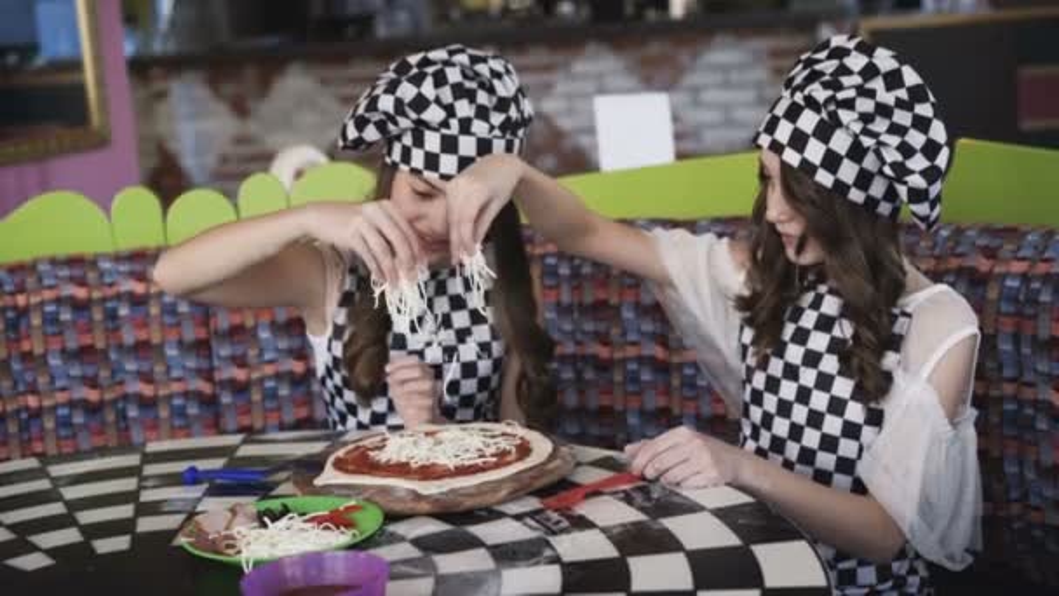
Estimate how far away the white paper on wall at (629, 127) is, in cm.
398.8
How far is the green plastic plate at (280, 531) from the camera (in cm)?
237.5
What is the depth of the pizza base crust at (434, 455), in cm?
244.0
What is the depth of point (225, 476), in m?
2.58
